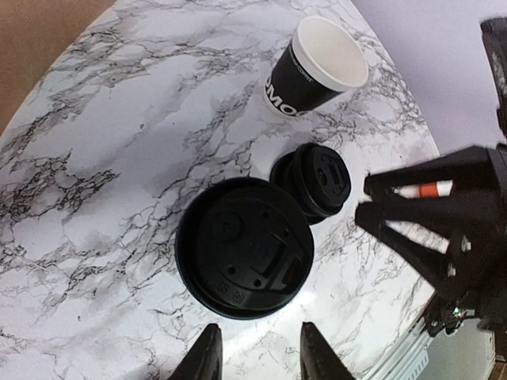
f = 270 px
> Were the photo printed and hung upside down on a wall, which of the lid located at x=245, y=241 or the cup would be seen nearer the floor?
the cup
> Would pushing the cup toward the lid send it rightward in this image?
no
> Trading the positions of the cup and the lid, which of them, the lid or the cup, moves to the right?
the lid
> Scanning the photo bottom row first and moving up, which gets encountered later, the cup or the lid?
the cup
